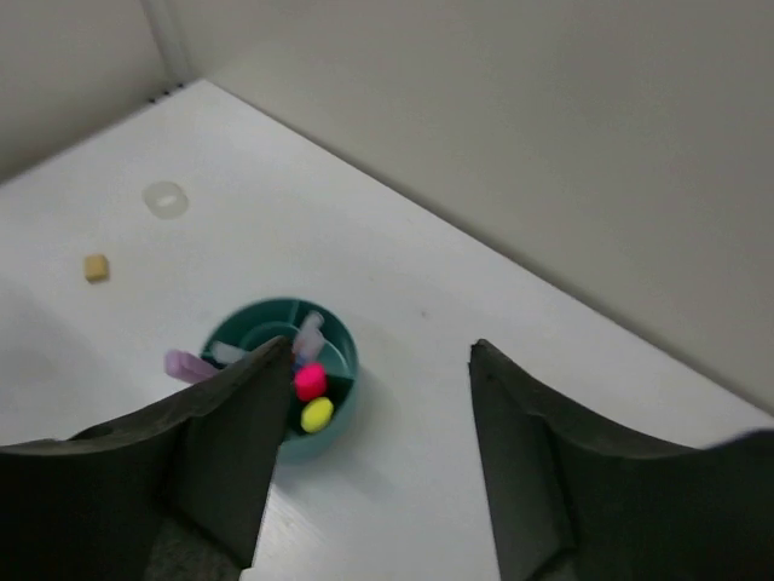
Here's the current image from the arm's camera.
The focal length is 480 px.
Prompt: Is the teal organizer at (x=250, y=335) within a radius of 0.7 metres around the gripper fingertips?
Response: Yes.

